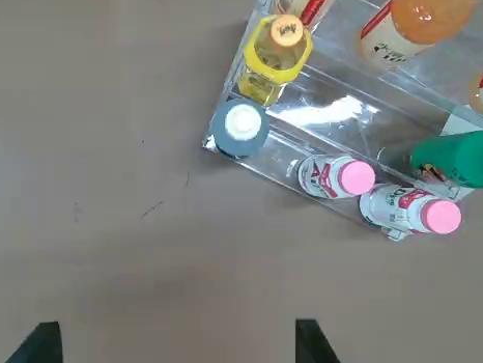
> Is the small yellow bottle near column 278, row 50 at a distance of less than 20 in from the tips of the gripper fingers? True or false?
true
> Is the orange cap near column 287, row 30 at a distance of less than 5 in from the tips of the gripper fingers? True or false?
false
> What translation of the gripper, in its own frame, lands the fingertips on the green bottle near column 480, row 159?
11.8 in right, then 1.9 in up, then 10.7 in forward
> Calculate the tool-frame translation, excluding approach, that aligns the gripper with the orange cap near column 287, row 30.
3.1 in right, then 6.4 in up
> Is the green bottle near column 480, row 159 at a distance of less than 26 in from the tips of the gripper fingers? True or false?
true
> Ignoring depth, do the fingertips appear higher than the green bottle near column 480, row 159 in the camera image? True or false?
false
